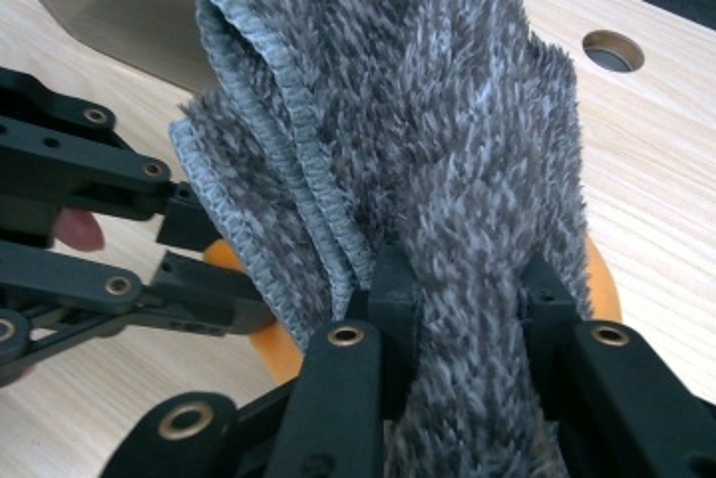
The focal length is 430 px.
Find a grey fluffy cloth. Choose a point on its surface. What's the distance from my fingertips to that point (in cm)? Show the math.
Where the fingertips would meet: at (449, 264), depth ≈ 11.2 cm
Grey fluffy cloth: at (442, 130), depth ≈ 7.8 cm
Ahead = object depth - fingertip depth = 7.8 - 11.2 = -3.4 cm
Right of the fingertips ≈ -0.4 cm
Down from the fingertips ≈ -2.6 cm
Total distance = sqrt(ahead^2 + right^2 + down^2) = sqrt((-3.4)^2 + (-0.4)^2 + (-2.6)^2) = 4.3 cm
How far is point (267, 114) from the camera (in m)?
0.087
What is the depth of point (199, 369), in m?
0.196
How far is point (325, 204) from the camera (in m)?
0.088
